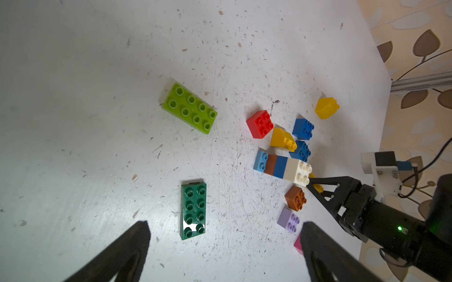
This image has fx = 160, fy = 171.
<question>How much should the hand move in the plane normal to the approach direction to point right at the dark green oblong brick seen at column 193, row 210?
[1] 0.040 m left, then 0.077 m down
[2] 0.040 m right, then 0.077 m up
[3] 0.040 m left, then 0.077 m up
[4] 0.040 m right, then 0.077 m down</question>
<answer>1</answer>
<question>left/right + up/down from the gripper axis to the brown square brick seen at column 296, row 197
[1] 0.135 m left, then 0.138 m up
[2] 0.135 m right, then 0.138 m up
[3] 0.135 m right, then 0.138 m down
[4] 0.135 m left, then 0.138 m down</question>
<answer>3</answer>
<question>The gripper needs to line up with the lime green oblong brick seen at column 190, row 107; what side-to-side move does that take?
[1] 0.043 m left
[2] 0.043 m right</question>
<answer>1</answer>
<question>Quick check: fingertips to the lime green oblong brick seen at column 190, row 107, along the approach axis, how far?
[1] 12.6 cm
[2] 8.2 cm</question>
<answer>1</answer>
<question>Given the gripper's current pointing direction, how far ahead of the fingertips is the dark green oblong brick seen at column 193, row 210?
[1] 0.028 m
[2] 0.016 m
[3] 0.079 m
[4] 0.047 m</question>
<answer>3</answer>
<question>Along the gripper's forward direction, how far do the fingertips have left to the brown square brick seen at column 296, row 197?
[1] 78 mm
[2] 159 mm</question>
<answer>2</answer>
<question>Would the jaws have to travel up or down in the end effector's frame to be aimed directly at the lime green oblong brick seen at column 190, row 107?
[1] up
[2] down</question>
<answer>1</answer>
